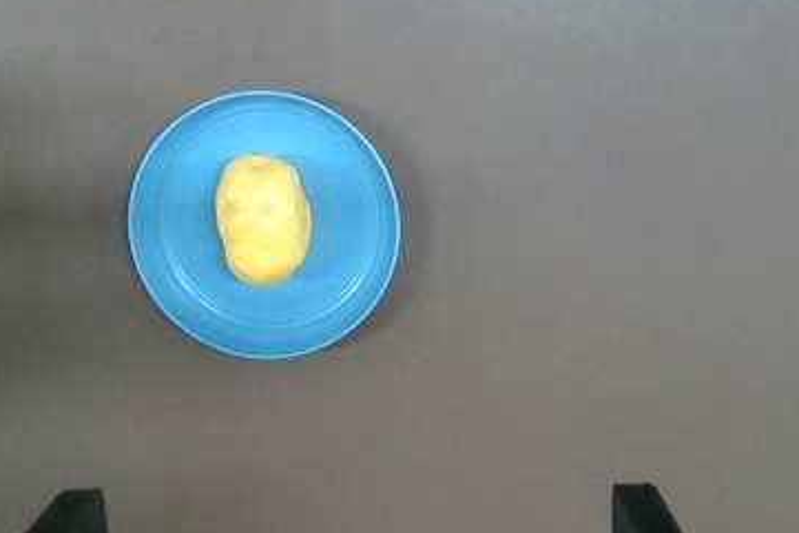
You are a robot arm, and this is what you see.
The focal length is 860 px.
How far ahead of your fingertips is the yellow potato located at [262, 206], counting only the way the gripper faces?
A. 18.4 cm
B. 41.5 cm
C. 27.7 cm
B.
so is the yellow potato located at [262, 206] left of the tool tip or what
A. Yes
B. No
A.
